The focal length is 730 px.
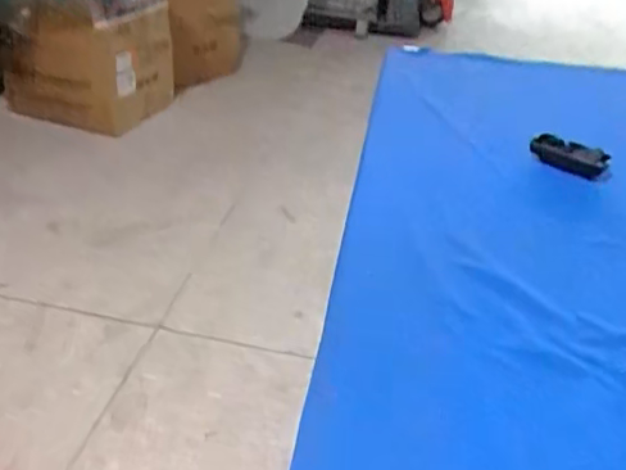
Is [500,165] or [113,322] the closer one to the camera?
[500,165]

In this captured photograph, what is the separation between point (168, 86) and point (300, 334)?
1.251 metres

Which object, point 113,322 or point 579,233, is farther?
point 113,322

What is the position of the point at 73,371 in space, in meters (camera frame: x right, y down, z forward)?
(-0.564, 0.322, 1.701)

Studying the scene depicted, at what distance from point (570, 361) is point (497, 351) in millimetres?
72

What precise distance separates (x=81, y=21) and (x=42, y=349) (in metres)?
1.286

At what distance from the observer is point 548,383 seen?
0.736 metres

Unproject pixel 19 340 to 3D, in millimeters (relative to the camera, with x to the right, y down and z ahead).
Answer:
(-722, 261, 1771)

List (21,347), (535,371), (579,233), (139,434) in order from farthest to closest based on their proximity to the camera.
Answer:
(21,347) > (139,434) > (579,233) > (535,371)

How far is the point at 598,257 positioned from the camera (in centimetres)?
118.9

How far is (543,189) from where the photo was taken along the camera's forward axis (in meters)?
1.167

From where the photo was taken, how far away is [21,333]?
70.28 inches

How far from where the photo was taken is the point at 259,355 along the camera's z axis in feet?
6.157

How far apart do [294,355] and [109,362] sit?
1.507 feet

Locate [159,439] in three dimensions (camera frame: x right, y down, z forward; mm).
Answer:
(-332, 443, 1574)

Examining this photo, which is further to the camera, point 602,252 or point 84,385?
point 84,385

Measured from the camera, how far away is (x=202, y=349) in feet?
6.026

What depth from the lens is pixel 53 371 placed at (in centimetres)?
169.7

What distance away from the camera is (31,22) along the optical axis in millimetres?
2672

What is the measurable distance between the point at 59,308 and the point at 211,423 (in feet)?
1.783

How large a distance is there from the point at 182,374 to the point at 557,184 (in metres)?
1.001

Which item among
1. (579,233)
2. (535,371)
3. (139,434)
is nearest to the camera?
(535,371)

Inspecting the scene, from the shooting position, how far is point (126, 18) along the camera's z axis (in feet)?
7.960
